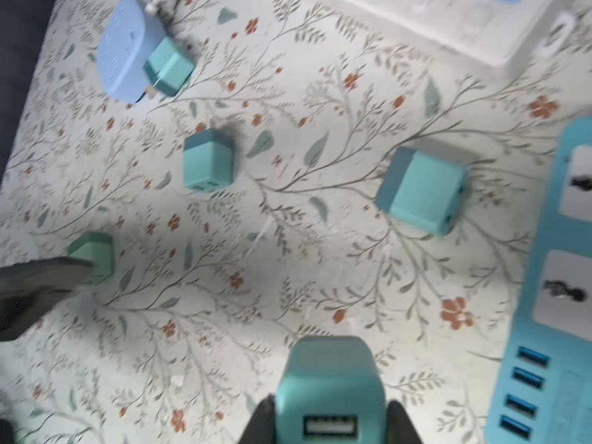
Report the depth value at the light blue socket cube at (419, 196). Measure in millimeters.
211 mm.
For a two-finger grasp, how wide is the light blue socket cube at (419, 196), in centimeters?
5 cm.
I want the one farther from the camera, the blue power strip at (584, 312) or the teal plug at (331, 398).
The blue power strip.
